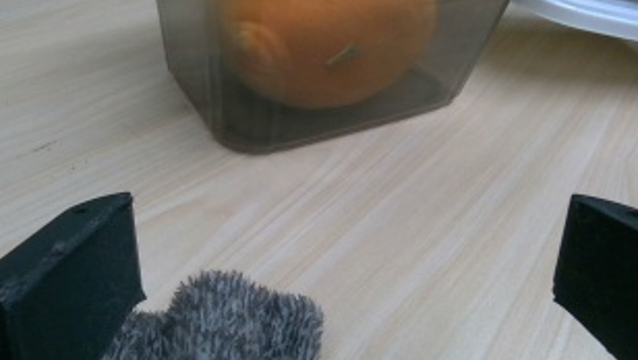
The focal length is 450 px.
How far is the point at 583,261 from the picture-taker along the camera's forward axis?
9.0 centimetres

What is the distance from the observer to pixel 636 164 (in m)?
0.318

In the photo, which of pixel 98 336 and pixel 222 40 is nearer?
pixel 98 336

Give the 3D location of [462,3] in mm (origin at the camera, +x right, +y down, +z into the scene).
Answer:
(85, -105, 268)

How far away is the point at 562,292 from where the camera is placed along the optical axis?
3.80 inches

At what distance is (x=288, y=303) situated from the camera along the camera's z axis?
0.566 ft

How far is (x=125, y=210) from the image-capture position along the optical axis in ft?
0.273

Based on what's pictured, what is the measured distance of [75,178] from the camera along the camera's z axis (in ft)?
0.752

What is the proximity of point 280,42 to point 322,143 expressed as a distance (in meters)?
0.081

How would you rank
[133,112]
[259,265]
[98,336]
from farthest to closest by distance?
1. [133,112]
2. [259,265]
3. [98,336]

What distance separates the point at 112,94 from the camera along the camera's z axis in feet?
0.948

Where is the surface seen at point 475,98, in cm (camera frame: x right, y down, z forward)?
(12.2, -6.4, 35.5)

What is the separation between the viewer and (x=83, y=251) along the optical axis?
0.232 ft

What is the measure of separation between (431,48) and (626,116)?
0.200 m

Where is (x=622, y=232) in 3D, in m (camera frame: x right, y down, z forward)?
(0.054, 0.009, 0.081)

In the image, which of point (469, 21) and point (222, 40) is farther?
point (469, 21)

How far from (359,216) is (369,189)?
0.076ft

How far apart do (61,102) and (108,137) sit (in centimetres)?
4.9

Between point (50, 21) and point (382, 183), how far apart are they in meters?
0.294

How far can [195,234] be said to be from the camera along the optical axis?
0.704ft

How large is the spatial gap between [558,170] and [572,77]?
0.512 ft

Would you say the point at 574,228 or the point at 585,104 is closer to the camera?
the point at 574,228

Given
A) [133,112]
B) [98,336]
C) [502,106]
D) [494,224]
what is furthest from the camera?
[502,106]
